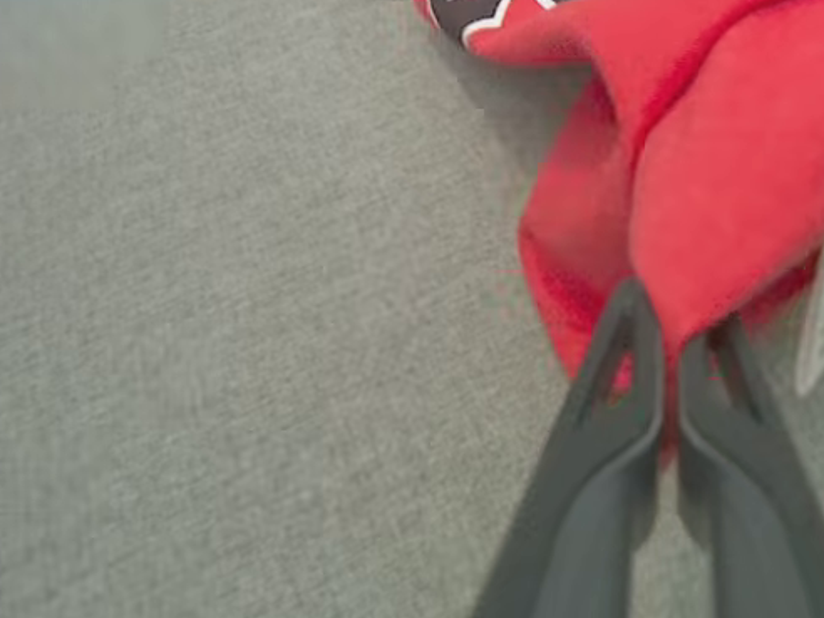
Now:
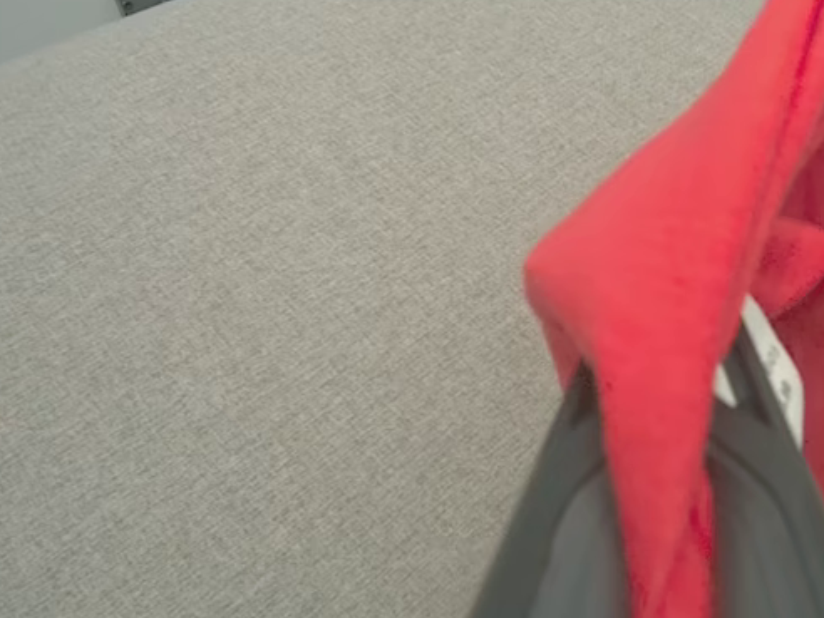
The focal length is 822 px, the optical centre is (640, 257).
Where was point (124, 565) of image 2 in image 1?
[482, 353]
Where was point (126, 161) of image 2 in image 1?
out of view
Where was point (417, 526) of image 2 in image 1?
out of view
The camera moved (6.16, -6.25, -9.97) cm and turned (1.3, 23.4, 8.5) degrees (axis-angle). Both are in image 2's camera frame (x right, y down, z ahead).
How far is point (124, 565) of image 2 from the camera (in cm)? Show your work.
Match in image 1: (482, 353)
Lens distortion: too large to triangulate
Depth: about 25.9 cm
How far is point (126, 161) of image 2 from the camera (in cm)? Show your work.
Match in image 1: out of view, so can't triangulate
Depth: about 35.5 cm
